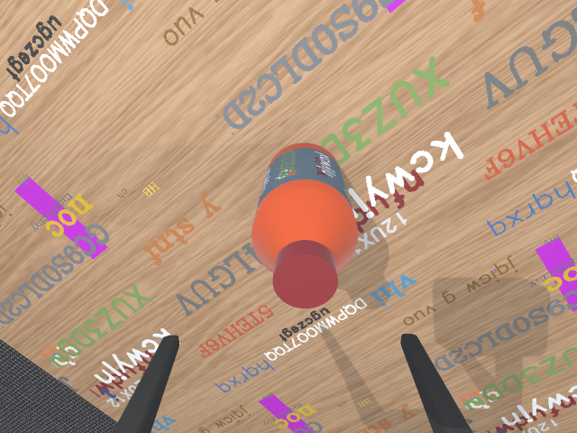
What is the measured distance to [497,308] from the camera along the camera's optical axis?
1.133ft

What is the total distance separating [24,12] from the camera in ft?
0.836

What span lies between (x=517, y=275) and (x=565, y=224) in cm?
5.6

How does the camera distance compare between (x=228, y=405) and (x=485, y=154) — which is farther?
(x=228, y=405)

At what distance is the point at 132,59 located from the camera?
0.871ft

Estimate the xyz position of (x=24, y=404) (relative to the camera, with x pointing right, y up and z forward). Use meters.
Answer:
(-0.926, -0.660, 1.330)

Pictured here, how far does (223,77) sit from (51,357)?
1.103ft

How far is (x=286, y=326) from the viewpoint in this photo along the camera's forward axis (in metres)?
0.362

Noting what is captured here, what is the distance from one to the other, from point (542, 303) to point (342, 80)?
26.9 centimetres

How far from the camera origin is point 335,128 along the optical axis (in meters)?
0.281

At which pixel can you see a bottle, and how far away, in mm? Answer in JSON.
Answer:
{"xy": [304, 225], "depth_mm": 187}

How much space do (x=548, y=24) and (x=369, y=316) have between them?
10.27 inches

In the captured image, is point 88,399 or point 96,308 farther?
point 88,399

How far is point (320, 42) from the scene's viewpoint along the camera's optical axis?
0.843ft

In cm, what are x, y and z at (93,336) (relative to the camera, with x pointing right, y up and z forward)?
(-19.4, -11.9, 37.6)

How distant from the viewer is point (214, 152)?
292mm

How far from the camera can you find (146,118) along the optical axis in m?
0.283

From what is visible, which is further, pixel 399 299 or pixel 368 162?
pixel 399 299
